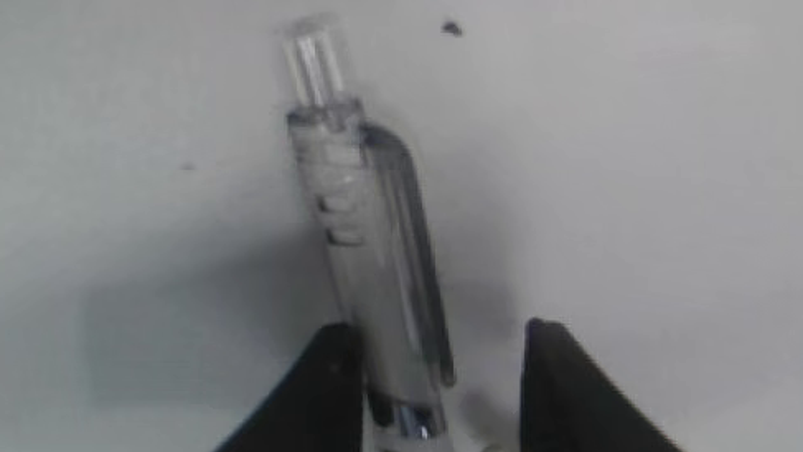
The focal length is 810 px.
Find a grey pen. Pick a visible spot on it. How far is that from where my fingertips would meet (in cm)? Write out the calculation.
Where the fingertips would meet: pixel (443, 382), depth ≈ 12.0 cm
Grey pen: pixel (355, 167), depth ≈ 11.5 cm
Forward = object depth − fingertip depth = 11.5 − 12.0 = -0.5 cm
Right of the fingertips ≈ -1.3 cm
Down from the fingertips ≈ -3.2 cm
Distance = √(forward² + right² + down²) = √((-0.5)² + (-1.3)² + (-3.2)²) = 3.5 cm
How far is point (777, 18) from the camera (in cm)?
12.2
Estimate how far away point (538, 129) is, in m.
0.122
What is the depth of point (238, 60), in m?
0.114
